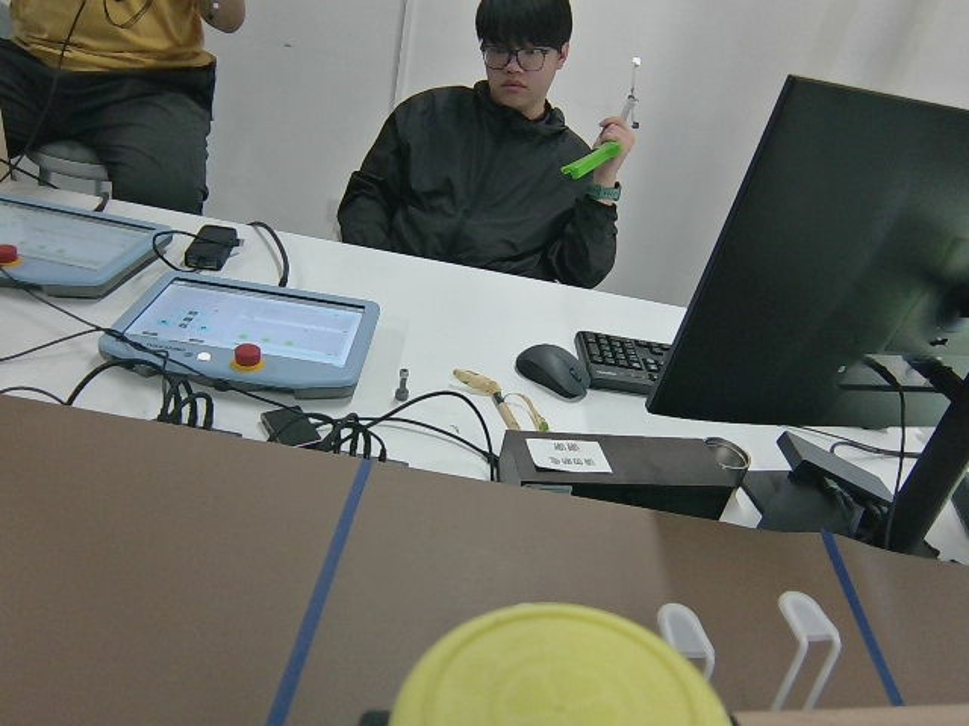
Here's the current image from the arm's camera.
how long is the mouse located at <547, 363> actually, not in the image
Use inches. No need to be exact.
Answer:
It's about 4in long.
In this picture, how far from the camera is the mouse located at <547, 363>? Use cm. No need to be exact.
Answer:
93cm or so.
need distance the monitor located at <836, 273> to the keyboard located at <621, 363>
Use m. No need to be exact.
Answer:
About 0.41m.
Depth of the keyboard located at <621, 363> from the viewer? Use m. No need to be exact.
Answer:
About 0.99m.
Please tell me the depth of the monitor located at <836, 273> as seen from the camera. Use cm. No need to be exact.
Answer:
60cm.
